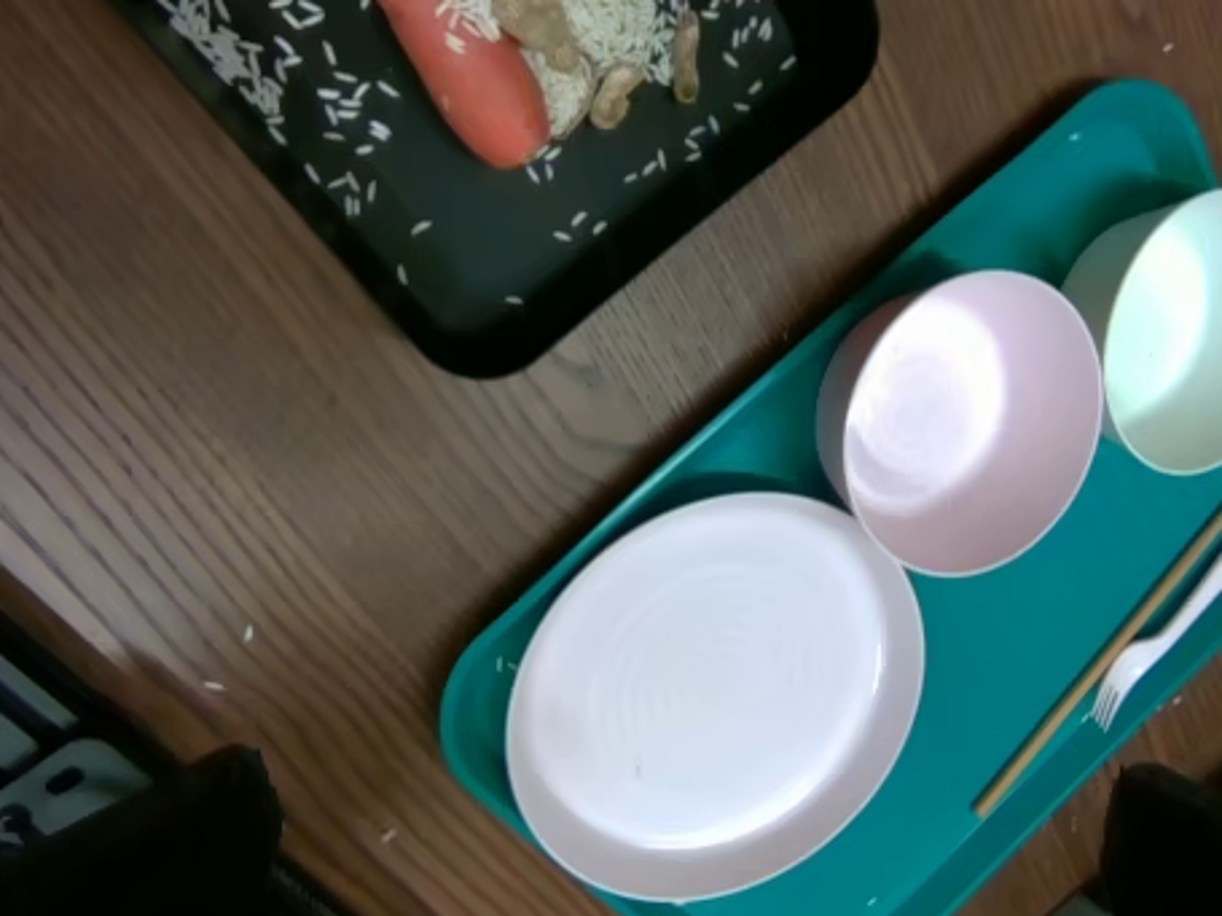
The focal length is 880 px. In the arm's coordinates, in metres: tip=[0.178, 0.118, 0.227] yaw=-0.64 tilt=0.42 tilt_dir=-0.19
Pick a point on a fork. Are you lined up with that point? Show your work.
Fork: at (1148, 648)
Where the gripper would land: (439, 405)
Error right in the picture ≈ 0.356 m
Error up in the picture ≈ -0.152 m
Picture right, in the arm's axes = (cos(yaw), sin(yaw)) = (cos(-0.64), sin(-0.64)) = (0.802, -0.597)
Picture up, in the arm's axes = (-sin(yaw), cos(yaw)) = (0.597, 0.802)
Move = error right × picture right + error up × picture up = 0.356 × (0.802, -0.597) + (-0.152) × (0.597, 0.802) = (0.195, -0.334) m
New position = tip + move = (0.178, 0.118) + (0.195, -0.334) = (0.373, -0.216) m
Distance to move = √(0.195² + (-0.334)²) = 0.387 m
Lined up (within 0.02 m)? 0.387 ≥ 0.02, so no
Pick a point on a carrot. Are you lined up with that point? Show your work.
Carrot: at (479, 81)
Where the gripper would land: (439, 405)
Error right in the picture ≈ 0.015 m
Error up in the picture ≈ 0.102 m
Picture right, in the arm's axes = (cos(yaw), sin(yaw)) = (cos(-0.64), sin(-0.64)) = (0.802, -0.597)
Picture up, in the arm's axes = (-sin(yaw), cos(yaw)) = (0.597, 0.802)
Move = error right × picture right + error up × picture up = 0.015 × (0.802, -0.597) + 0.102 × (0.597, 0.802) = (0.073, 0.073) m
New position = tip + move = (0.178, 0.118) + (0.073, 0.073) = (0.251, 0.191) m
Distance to move = √(0.073² + 0.073²) = 0.103 m
Lined up (within 0.02 m)? 0.103 ≥ 0.02, so no
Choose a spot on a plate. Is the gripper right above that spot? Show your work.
Plate: at (723, 659)
Where the gripper would land: (439, 405)
Error right in the picture ≈ 0.109 m
Error up in the picture ≈ -0.117 m
Picture right, in the arm's axes = (cos(yaw), sin(yaw)) = (cos(-0.64), sin(-0.64)) = (0.802, -0.597)
Picture up, in the arm's axes = (-sin(yaw), cos(yaw)) = (0.597, 0.802)
Move = error right × picture right + error up × picture up = 0.109 × (0.802, -0.597) + (-0.117) × (0.597, 0.802) = (0.018, -0.159) m
New position = tip + move = (0.178, 0.118) + (0.018, -0.159) = (0.196, -0.041) m
Distance to move = √(0.018² + (-0.159)²) = 0.160 m
Lined up (within 0.02 m)? 0.160 ≥ 0.02, so no
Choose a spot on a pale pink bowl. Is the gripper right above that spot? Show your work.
Pale pink bowl: at (962, 385)
Where the gripper would land: (439, 405)
Error right in the picture ≈ 0.212 m
Error up in the picture ≈ -0.002 m
Picture right, in the arm's axes = (cos(yaw), sin(yaw)) = (cos(-0.64), sin(-0.64)) = (0.802, -0.597)
Picture up, in the arm's axes = (-sin(yaw), cos(yaw)) = (0.597, 0.802)
Move = error right × picture right + error up × picture up = 0.212 × (0.802, -0.597) + (-0.002) × (0.597, 0.802) = (0.169, -0.128) m
New position = tip + move = (0.178, 0.118) + (0.169, -0.128) = (0.347, -0.010) m
Distance to move = √(0.169² + (-0.128)²) = 0.212 m
Lined up (within 0.02 m)? 0.212 ≥ 0.02, so no
